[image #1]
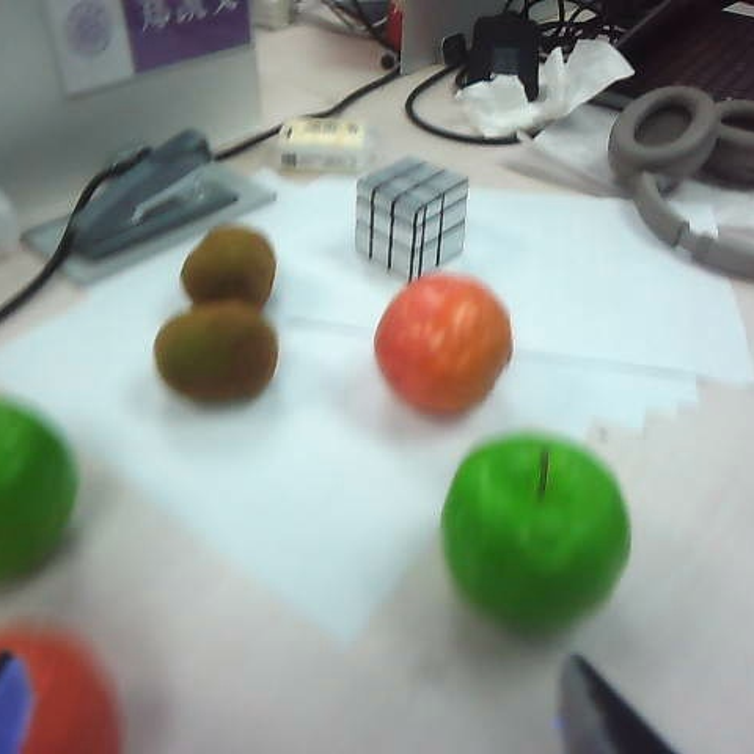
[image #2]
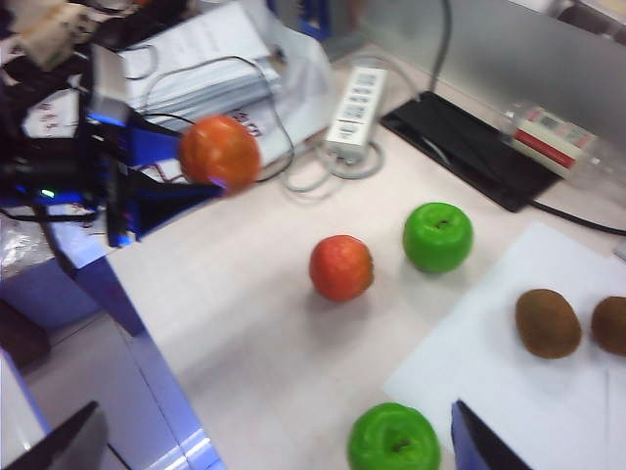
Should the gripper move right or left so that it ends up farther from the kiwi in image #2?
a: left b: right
a: left

